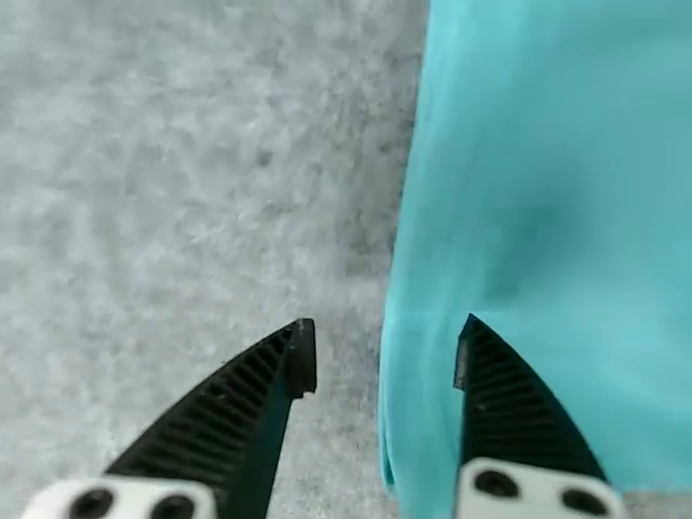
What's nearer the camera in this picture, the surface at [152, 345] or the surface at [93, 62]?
surface at [93, 62]
